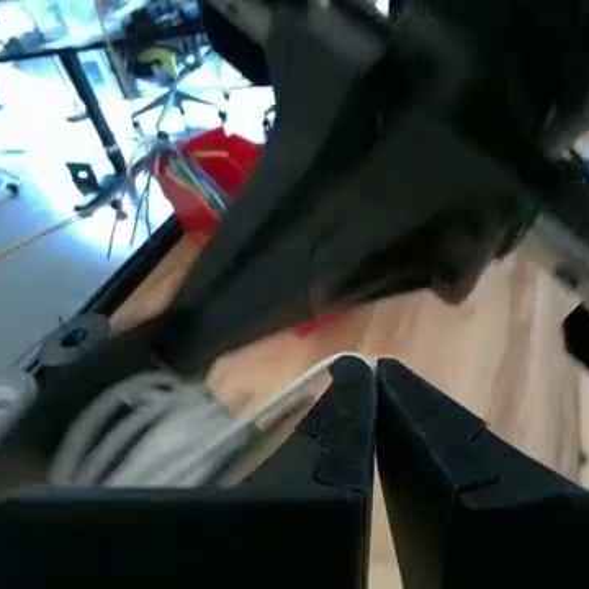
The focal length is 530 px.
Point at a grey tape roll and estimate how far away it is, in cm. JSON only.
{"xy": [84, 332], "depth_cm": 49.3}
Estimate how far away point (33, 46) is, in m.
2.222
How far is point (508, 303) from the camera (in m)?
0.458
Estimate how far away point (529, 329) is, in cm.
43.1
